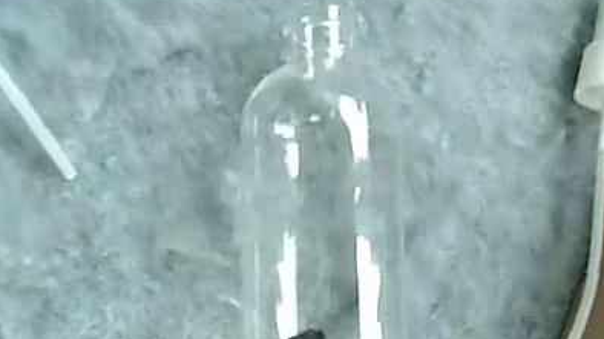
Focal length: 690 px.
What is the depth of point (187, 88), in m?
0.185
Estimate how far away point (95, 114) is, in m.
0.177
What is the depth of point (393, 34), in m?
0.205
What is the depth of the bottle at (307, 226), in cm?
20.7
